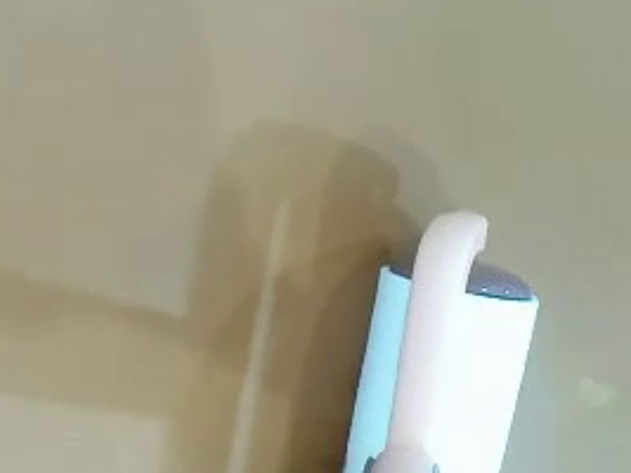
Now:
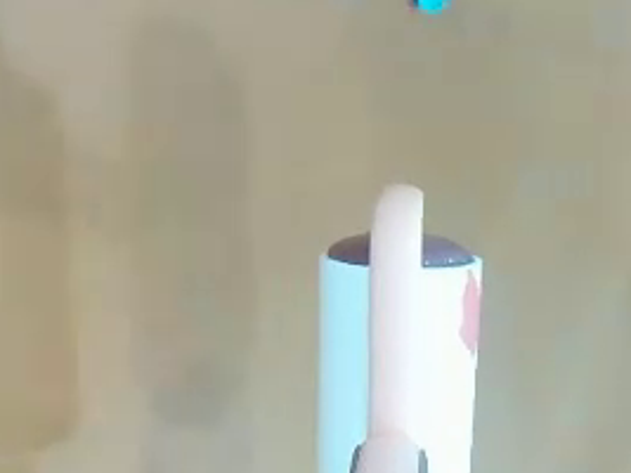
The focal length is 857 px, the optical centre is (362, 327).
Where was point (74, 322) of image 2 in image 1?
[345, 362]
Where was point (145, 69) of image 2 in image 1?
[454, 88]
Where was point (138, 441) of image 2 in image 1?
out of view
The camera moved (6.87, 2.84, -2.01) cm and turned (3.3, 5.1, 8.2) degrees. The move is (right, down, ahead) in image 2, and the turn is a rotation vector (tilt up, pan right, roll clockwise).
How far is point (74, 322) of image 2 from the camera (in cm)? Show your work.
In image 1: (345, 362)
Lens distortion: too large to triangulate
Depth ≈ 26.8 cm
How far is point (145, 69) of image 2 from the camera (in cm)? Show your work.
In image 1: (454, 88)
Lens distortion: too large to triangulate
Depth ≈ 27.4 cm
